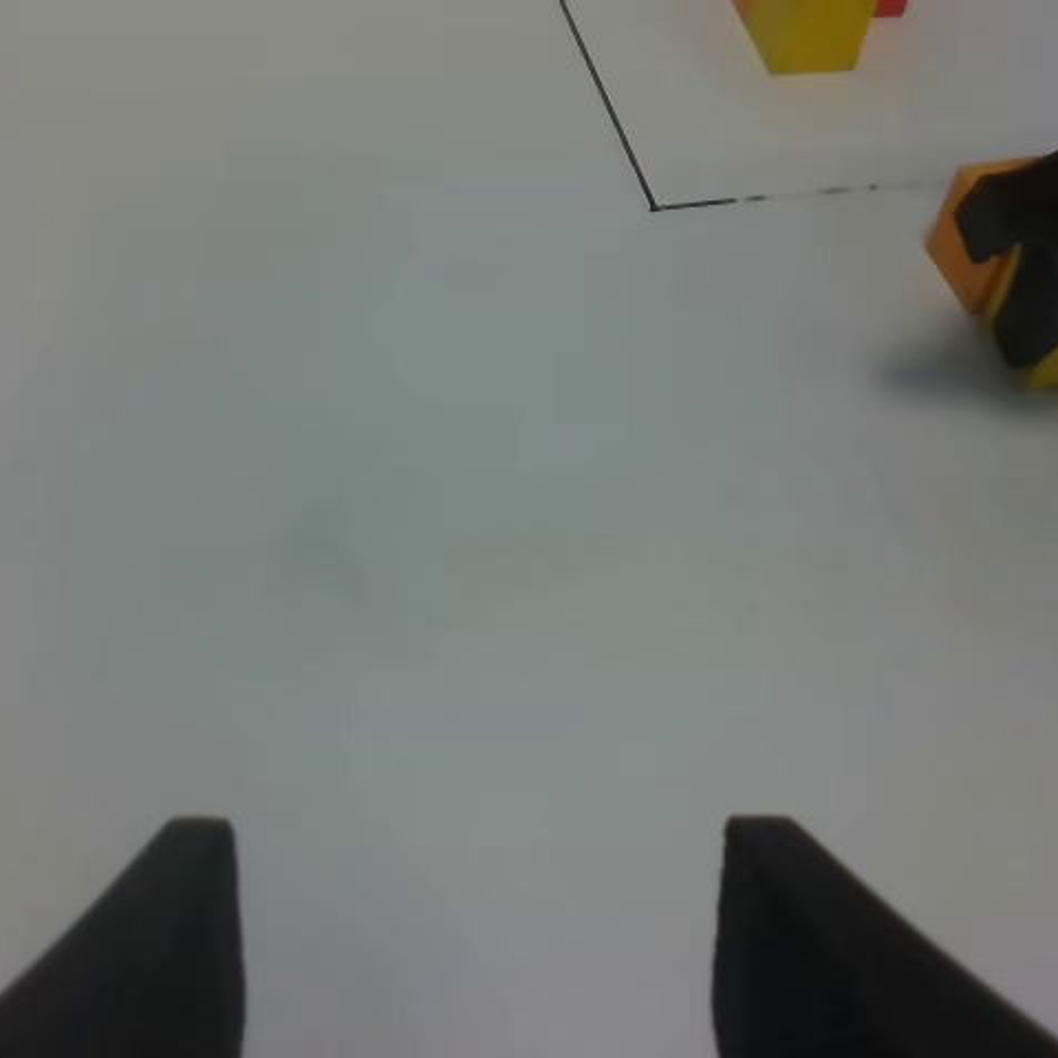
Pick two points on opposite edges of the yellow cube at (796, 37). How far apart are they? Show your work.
True size: about 5.2 cm
Opposite edges: (750, 37), (865, 37)
Size in pixels = 865 - 750 = 115 px
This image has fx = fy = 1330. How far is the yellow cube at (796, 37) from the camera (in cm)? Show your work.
Depth = focal length * true size / size in pixels = 1330 * 5.2 / 115 = 60.1 cm
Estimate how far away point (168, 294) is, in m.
0.504
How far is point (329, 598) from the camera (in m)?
0.425
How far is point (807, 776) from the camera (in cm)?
39.5
